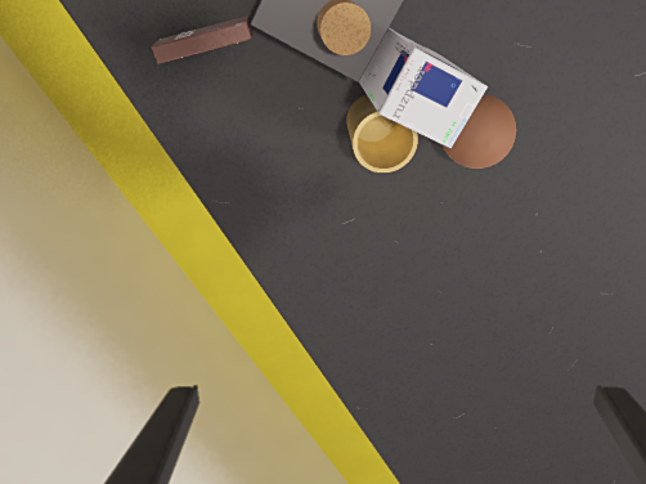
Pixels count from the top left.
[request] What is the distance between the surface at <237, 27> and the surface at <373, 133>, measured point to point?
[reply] Around 5.3 inches.
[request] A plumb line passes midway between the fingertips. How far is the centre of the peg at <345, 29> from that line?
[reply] Around 2.2 inches.
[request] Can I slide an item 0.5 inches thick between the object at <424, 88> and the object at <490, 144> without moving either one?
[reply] Yes.
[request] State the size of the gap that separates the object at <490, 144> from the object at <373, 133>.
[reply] Around 1.0 inches.
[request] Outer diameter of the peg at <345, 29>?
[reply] Around 1.2 inches.
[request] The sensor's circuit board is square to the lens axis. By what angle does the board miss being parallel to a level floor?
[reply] Around 30 deg.
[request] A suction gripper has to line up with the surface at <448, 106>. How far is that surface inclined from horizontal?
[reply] Around 0 deg.
